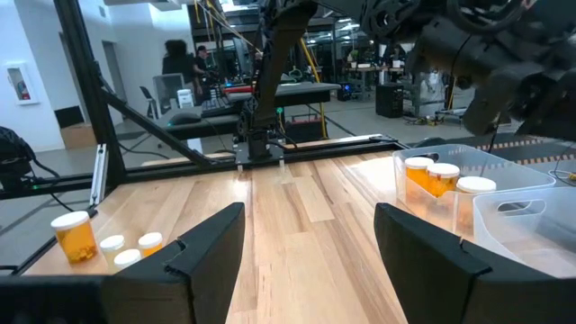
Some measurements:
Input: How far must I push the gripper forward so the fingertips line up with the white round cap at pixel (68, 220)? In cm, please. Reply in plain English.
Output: Looking down the gripper's axis, the fingertips are behind the white round cap at pixel (68, 220) by 25.9 centimetres.
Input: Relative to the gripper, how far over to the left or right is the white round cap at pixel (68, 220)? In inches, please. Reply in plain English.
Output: The lateral shift required before the jaws line up with the white round cap at pixel (68, 220) is 12.7 inches to the left.
